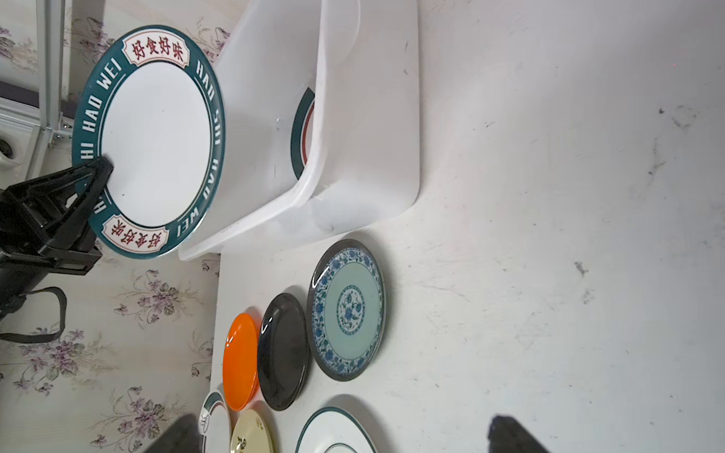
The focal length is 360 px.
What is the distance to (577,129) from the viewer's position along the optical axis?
0.913 feet

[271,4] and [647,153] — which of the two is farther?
[271,4]

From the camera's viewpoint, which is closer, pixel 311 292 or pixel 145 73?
pixel 145 73

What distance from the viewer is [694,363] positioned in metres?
0.209

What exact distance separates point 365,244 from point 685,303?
28.8 cm

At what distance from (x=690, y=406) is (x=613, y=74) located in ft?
0.651

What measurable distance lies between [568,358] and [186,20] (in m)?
0.718

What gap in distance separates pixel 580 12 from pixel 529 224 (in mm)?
157

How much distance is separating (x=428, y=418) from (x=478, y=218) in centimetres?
17.3

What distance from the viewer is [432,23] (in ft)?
1.382

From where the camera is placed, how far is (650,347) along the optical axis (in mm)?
224

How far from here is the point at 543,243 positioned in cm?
28.1

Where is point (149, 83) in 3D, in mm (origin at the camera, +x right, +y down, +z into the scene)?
(-194, -121, 315)

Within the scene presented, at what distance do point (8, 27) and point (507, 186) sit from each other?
872 millimetres

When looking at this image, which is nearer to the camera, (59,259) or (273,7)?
(59,259)

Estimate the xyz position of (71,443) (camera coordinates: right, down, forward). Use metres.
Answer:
(-0.542, 0.376, 0.636)

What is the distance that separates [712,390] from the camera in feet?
0.664

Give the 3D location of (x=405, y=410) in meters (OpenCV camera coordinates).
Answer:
(0.040, 0.164, 0.351)

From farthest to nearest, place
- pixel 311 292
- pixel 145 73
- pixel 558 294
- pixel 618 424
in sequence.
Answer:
pixel 311 292 → pixel 145 73 → pixel 558 294 → pixel 618 424

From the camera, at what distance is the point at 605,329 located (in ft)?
0.795

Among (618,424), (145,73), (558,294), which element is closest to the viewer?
(618,424)

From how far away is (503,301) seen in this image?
0.973 ft

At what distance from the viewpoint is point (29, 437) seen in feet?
1.978
